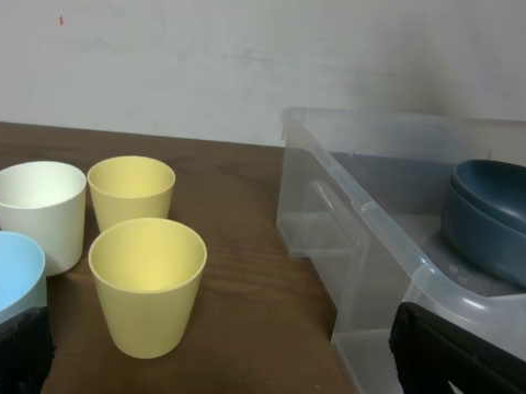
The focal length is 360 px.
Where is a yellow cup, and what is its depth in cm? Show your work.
Pixel: (148, 253)
Edges: (120, 348), (158, 219)
Span in the image = √((158 − 120)² + (348 − 219)²) = 134 px
True span ≈ 9.7 cm
Depth = focal length × true span / span in the image = 360 × 9.7 / 134 = 26.1 cm
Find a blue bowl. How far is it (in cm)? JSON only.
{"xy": [511, 255], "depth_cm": 33.9}
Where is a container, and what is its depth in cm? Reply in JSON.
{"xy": [369, 163], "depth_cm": 40.8}
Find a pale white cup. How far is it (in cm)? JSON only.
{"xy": [35, 190], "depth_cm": 32.5}
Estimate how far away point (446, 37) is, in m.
0.53
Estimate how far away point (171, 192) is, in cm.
31.2
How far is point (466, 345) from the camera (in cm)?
6.9
